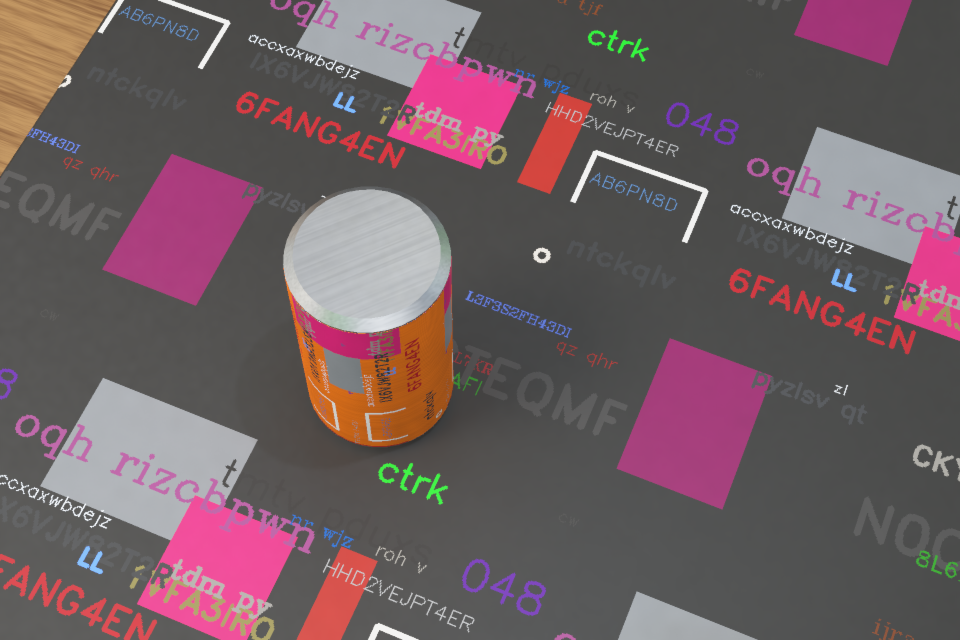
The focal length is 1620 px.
What's the difference between how far the surface at column 751, row 344 is and how far the surface at column 444, row 285 is from the camera? Use a full sentence.

With the surface at column 444, row 285 set to zero depth, the surface at column 751, row 344 sits at 4.8 inches.

what depth is the can @ column 373, row 313 at
Use a full sentence.

From the lens, the can @ column 373, row 313 is about 24.4 inches away.

please estimate depth for the surface at column 290, row 599
Use a full sentence.

In this image, the depth of the surface at column 290, row 599 is roughly 27.4 inches.

The surface at column 596, row 341 or the surface at column 394, row 210: which one is farther away from the camera? Use a full sentence.

Comparing the surface at column 394, row 210 and the surface at column 596, row 341, the more distant object is the surface at column 596, row 341.

For this image, determine the depth of the surface at column 25, row 523. Use a full sentence.

By my estimate, the surface at column 25, row 523 is 27.9 inches from the camera.

Can you tell how far the surface at column 354, row 270 is from the camera? Use a full sentence.

The z-distance from the camera to the surface at column 354, row 270 is 24.8 inches.

